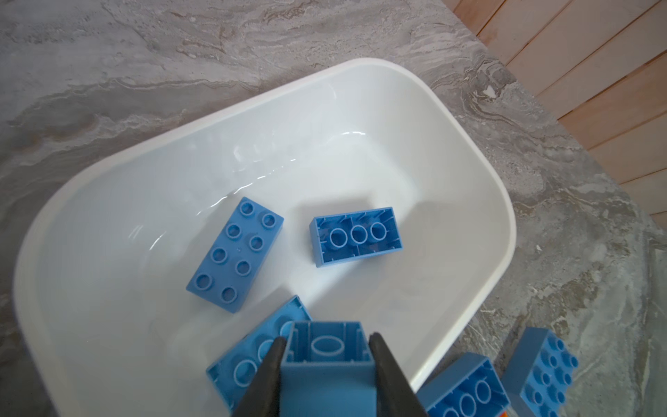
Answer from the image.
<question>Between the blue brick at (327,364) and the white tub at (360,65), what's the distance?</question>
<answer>Approximately 17.1cm</answer>
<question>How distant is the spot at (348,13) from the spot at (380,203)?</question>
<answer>Approximately 22.8cm</answer>
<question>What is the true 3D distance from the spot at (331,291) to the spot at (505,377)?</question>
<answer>Approximately 16.4cm</answer>
